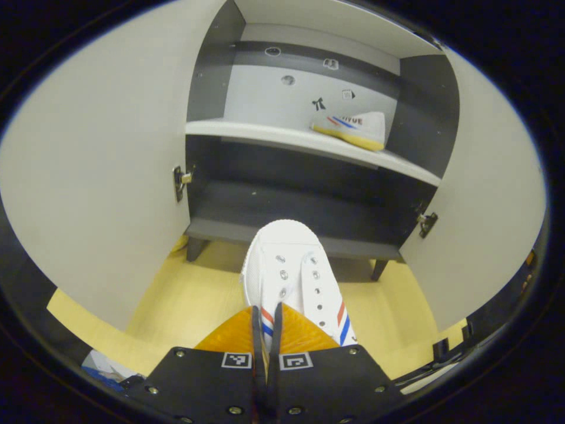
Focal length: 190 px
Q: I want to know how far the spot at pixel x=263, y=191 is from the camera. Give it in millimetres. Format: JSON
A: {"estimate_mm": 392}
Q: I want to know how far the spot at pixel x=340, y=195 is from the camera. Give it in millimetres. Format: JSON
A: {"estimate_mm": 437}
Q: I want to know how far the spot at pixel x=304, y=189 is from the camera. Give it in millimetres. Format: JSON
A: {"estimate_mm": 431}
Q: I want to know how far the spot at pixel x=346, y=282 is from the camera. Give it in millimetres. Format: JSON
A: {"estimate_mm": 354}
Q: I want to know how far the spot at pixel x=415, y=295 is from the camera. Give it in millimetres. Format: JSON
A: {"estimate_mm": 324}
Q: I want to know how far the spot at pixel x=216, y=288 is from the camera. Give it in millimetres. Format: JSON
A: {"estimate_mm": 302}
Q: Is the spot at pixel x=384, y=228 at less than 800 mm from the camera? Format: JSON
A: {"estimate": true}
Q: How far apart, point to point, are the spot at pixel x=216, y=288 and the spot at pixel x=304, y=189? Give it in millimetres. Format: JSON
A: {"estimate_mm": 305}
